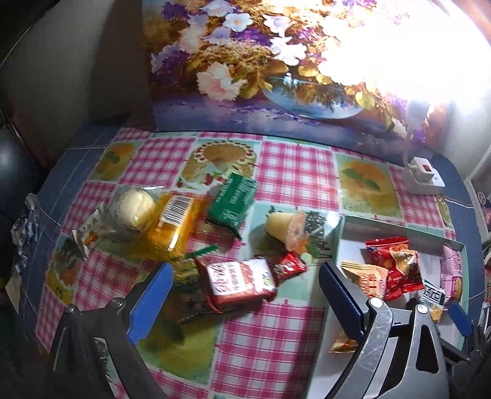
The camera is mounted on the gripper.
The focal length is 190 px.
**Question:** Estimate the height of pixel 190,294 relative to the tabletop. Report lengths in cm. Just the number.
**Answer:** 2.1

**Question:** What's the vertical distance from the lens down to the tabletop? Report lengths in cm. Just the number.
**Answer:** 21.3

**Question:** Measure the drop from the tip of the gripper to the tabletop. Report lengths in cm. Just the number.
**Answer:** 8.3

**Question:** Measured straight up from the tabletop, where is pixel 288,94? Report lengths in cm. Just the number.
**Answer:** 7.8

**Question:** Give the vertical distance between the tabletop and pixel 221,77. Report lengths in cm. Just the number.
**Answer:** 10.2

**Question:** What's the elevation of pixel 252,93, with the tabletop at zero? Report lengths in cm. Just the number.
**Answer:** 7.5

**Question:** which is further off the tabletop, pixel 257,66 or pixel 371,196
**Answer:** pixel 257,66

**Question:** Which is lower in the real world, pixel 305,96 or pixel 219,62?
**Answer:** pixel 305,96

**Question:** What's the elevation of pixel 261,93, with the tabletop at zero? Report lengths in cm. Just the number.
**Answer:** 7.6

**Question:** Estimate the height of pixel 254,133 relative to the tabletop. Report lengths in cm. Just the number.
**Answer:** 0.0

